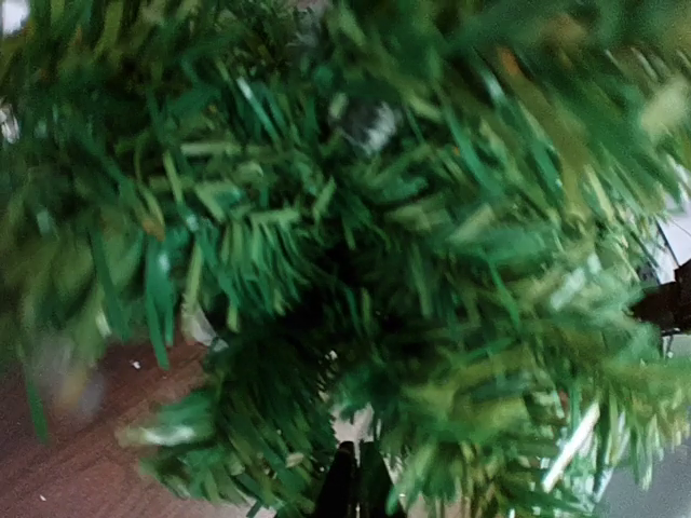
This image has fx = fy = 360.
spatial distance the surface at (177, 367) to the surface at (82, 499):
0.128 m
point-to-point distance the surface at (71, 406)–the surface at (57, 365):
0.030 m
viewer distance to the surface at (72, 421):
0.183 m
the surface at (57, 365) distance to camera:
0.190 m
